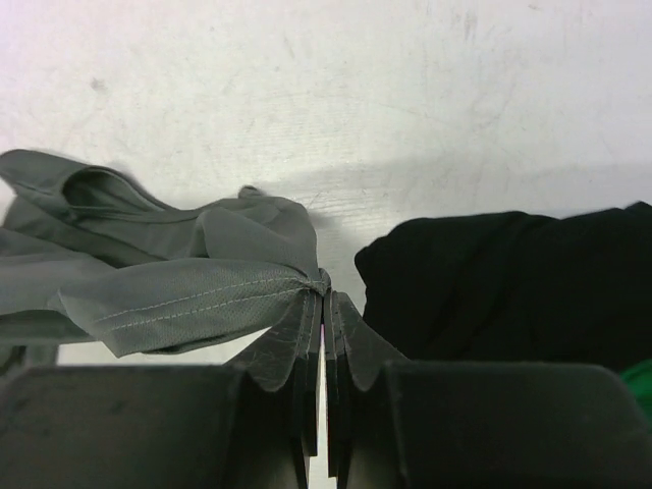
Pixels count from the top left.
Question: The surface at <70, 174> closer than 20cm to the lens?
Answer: No.

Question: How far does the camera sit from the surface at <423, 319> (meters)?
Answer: 0.209m.

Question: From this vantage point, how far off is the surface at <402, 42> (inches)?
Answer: 14.4in.

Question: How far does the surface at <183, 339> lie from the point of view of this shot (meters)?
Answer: 0.168m.

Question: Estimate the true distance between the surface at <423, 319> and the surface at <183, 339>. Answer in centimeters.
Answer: 11.8cm.

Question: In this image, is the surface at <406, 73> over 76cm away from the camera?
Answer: No.

